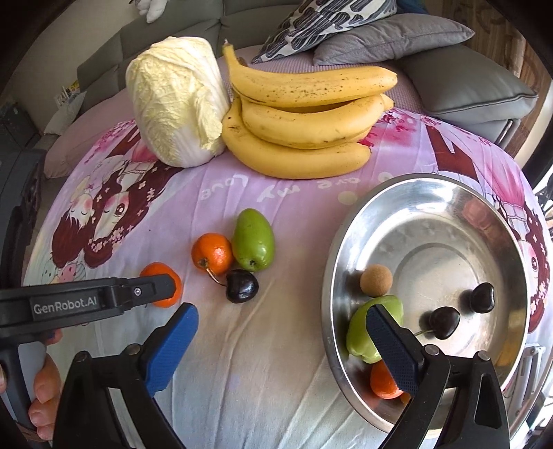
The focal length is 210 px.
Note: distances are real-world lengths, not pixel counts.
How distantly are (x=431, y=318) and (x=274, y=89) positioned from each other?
0.248 metres

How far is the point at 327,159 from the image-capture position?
0.207 metres

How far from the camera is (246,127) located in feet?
0.666

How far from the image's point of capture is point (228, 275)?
0.551ft

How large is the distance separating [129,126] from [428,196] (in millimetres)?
619

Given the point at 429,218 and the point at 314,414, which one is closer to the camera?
the point at 314,414

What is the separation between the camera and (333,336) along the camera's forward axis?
126 millimetres

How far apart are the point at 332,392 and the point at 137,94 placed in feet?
1.017

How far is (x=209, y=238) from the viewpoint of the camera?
0.172m

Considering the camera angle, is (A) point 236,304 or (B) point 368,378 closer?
(B) point 368,378

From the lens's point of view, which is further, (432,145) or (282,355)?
(432,145)

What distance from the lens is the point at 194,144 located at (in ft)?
0.658

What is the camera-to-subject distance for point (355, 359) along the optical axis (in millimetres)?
132

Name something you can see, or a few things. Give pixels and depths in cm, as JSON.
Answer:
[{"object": "dark cherry", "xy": [242, 286], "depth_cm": 16.4}, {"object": "green fruit", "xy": [253, 240], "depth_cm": 16.7}, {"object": "steel bowl", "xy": [432, 235], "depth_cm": 17.5}, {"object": "napa cabbage", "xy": [176, 104], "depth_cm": 14.7}, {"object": "tangerine", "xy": [382, 382], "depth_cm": 11.0}, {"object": "brown round fruit", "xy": [376, 280], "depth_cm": 14.8}]

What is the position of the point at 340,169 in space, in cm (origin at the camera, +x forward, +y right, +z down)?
(21.4, 6.6, -8.0)

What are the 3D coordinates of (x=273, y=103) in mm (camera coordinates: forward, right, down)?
(178, -7, -139)

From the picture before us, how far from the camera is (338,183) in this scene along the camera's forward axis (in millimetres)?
213

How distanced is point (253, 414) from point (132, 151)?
44.2cm
